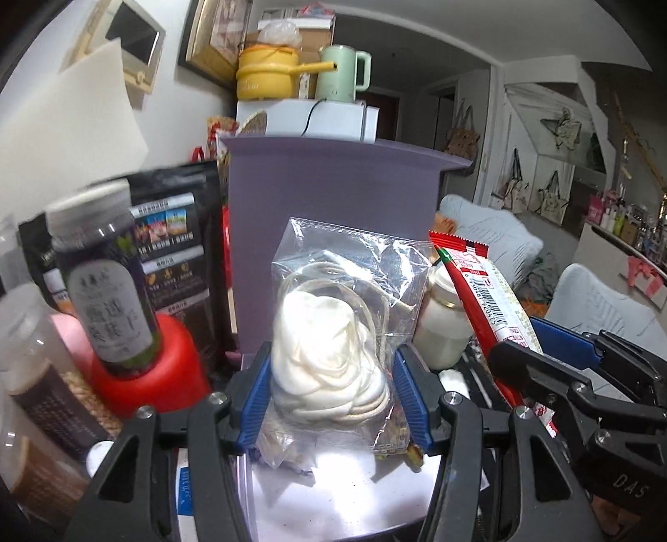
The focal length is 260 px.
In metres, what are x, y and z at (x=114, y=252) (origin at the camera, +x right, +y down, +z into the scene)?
(-0.114, -0.015, 0.097)

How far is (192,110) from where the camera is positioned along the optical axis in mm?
522

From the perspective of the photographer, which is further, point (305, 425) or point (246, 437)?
point (305, 425)

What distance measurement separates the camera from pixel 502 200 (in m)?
1.591

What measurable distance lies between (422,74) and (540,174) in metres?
1.602

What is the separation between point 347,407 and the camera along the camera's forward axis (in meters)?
0.084

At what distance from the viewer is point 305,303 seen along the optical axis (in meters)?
0.107

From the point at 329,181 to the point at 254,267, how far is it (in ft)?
0.370

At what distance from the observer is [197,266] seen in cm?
23.6

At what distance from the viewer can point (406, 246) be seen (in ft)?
0.438

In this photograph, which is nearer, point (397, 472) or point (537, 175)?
point (397, 472)

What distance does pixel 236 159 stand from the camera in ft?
0.675

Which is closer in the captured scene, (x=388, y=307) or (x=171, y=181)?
(x=388, y=307)

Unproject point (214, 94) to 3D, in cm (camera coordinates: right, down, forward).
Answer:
(-40.5, -64.1, 63.1)

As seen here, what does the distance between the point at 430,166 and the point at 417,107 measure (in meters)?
3.512

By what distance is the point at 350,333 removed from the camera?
10.2cm

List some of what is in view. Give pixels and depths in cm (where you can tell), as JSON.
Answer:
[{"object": "black pouch", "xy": [175, 250], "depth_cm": 21.3}, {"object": "red container", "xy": [154, 375], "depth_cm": 13.6}, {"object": "open purple box", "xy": [334, 217]}]

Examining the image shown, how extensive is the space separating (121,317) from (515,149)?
7.672ft
